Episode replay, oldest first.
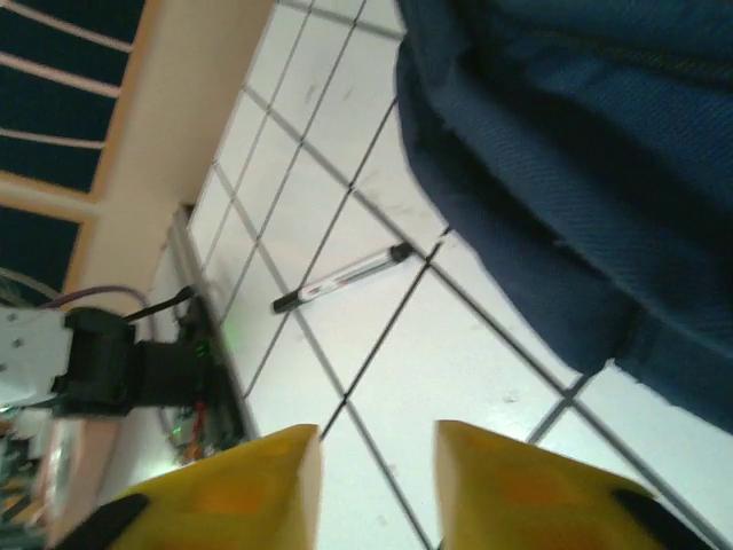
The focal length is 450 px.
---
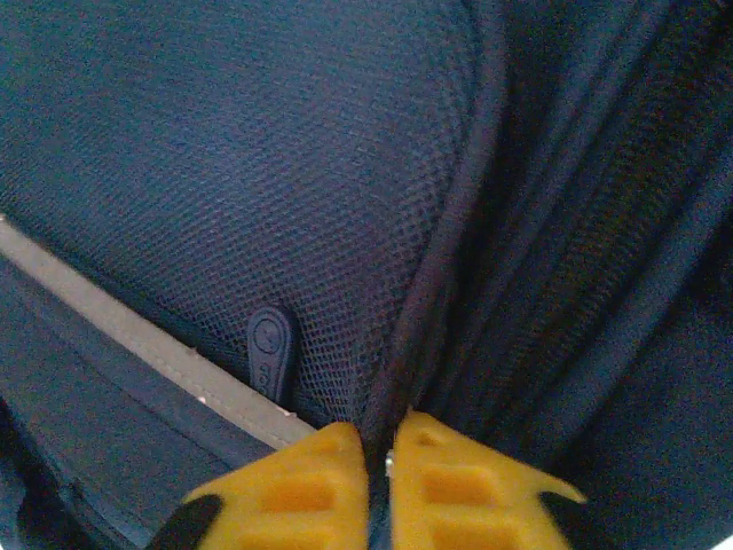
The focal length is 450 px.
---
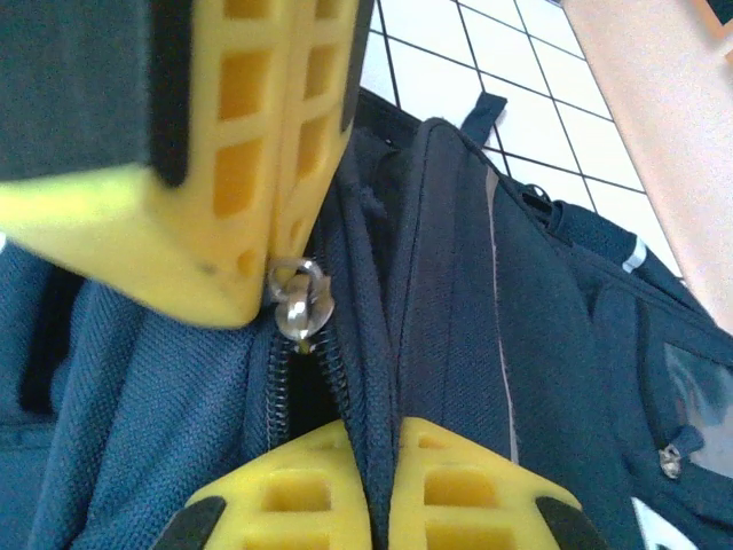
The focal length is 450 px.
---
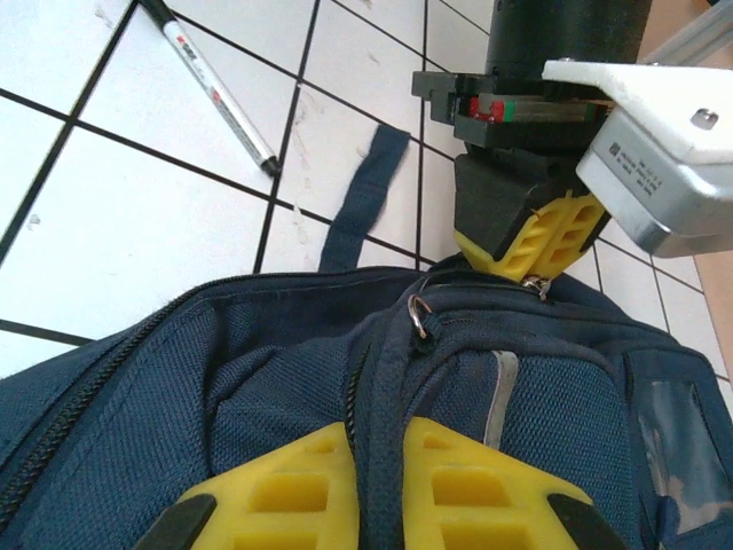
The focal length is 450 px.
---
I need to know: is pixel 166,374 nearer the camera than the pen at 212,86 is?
Yes.
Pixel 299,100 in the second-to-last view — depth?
Approx. 2.7 in.
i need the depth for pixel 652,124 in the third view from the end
Approx. 3.3 in.
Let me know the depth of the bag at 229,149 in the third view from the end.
Approx. 4.2 in.
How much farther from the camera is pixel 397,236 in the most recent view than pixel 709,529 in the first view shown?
6.3 in.
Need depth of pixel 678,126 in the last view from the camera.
Approx. 4.5 in.
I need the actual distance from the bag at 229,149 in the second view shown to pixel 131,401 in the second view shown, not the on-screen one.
Approx. 3.3 in.
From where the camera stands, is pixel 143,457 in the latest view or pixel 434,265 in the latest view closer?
Pixel 143,457 in the latest view.
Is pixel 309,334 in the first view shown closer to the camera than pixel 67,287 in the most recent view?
No.
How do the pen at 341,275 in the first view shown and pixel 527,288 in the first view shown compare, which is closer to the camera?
Pixel 527,288 in the first view shown.
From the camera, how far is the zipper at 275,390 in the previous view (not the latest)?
Approx. 3.2 in.
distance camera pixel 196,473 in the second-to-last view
Approx. 3.0 in.
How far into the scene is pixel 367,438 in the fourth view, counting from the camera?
Approx. 3.0 in.
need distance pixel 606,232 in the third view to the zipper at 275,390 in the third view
Approx. 11.9 in.
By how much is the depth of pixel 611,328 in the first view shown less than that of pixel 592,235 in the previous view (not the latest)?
6.4 in.
